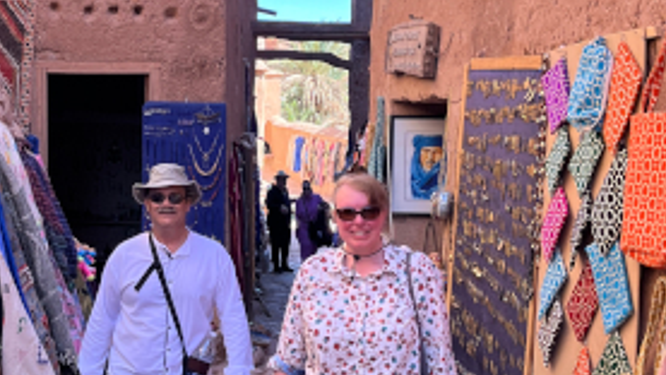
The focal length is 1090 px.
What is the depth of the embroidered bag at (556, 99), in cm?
371.3
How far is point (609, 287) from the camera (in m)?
3.168
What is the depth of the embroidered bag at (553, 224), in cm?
368.9
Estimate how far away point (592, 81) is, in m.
3.362
